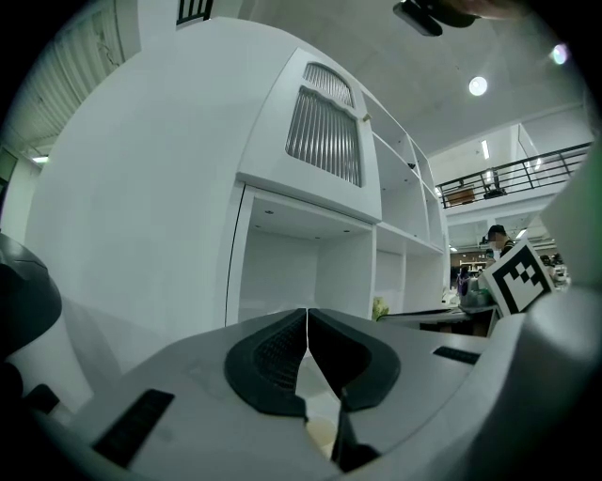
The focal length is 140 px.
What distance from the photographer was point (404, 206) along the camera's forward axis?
58.3 centimetres

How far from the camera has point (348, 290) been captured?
330mm

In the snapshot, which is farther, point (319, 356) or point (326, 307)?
point (326, 307)

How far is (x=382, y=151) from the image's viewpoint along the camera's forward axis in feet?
1.407

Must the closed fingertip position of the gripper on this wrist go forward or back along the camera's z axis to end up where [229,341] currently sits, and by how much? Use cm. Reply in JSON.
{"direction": "back", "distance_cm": 5.3}

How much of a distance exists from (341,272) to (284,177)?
0.915 feet

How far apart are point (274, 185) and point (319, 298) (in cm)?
37.0

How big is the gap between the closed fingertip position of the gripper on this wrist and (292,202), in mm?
154

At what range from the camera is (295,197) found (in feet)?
0.710

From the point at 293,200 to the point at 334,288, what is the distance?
278mm

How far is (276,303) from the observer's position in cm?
40.9

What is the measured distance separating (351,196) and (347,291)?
0.227 m

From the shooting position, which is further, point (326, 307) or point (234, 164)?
point (326, 307)

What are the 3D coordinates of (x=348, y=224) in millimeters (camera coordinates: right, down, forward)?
(90, -29, 275)

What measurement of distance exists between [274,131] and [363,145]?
0.233 m

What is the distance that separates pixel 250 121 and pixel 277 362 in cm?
31.1

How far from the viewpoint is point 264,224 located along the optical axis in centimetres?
33.8

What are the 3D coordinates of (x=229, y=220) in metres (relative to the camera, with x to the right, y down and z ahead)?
(-0.094, -0.025, 0.170)

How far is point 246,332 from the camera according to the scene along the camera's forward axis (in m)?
0.068

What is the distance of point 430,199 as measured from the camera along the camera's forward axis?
0.654 m

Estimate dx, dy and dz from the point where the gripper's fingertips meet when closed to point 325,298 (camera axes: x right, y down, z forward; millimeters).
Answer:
(60, 122, 293)

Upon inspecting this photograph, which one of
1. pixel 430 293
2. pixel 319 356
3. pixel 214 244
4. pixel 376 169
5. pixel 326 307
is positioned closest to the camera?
pixel 319 356

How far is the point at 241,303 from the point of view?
0.364 m

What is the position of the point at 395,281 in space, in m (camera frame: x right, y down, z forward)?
(0.548, 0.249, 0.739)

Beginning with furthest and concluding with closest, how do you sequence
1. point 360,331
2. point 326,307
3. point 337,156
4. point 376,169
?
point 326,307 → point 376,169 → point 337,156 → point 360,331

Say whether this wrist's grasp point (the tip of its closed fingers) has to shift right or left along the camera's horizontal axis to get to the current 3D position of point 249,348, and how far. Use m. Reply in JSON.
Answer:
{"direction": "left", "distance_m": 0.032}

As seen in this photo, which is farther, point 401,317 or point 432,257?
point 432,257
